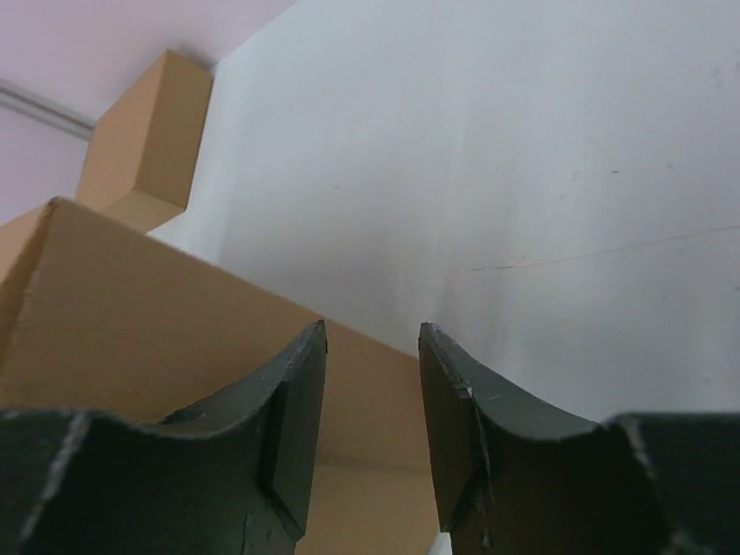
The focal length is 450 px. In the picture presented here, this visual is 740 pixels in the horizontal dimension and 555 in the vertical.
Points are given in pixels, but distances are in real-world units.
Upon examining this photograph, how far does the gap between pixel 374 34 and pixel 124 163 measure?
354 mm

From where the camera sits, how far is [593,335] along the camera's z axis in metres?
0.183

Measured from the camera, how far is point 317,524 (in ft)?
0.511

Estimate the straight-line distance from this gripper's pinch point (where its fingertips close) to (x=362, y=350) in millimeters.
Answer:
49

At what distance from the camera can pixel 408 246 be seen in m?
0.267

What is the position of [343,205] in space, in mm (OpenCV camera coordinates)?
(-22, -54, 320)

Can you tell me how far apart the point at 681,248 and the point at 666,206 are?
0.060ft

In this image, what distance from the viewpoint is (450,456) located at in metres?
0.090

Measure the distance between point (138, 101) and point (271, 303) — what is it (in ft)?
1.682

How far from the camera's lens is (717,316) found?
0.156m

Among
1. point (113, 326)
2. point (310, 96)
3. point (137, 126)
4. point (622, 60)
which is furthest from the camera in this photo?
point (137, 126)

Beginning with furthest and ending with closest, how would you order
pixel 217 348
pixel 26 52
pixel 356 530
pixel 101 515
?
pixel 26 52 → pixel 356 530 → pixel 217 348 → pixel 101 515

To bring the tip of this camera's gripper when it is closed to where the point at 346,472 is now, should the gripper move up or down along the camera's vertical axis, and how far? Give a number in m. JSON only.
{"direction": "down", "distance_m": 0.050}

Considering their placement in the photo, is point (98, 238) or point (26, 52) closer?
point (98, 238)

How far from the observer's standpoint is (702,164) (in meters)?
0.171

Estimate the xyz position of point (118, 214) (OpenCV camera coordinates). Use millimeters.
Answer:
(-317, -82, 553)

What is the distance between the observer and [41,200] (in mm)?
730

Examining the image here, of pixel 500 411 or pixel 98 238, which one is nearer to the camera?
pixel 500 411

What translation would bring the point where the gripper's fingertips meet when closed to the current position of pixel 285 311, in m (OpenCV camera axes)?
(-0.034, -0.005, 0.027)

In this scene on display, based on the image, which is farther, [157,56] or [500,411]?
[157,56]

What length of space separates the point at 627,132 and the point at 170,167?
1.551ft

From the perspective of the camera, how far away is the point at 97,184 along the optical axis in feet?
1.953

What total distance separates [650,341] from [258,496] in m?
0.158

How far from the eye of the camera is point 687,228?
0.556 feet

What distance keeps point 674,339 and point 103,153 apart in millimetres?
686

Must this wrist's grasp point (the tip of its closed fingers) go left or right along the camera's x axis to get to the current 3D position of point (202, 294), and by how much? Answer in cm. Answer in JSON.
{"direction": "left", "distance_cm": 5.5}

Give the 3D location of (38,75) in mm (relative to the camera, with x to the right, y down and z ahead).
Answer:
(-494, -302, 657)
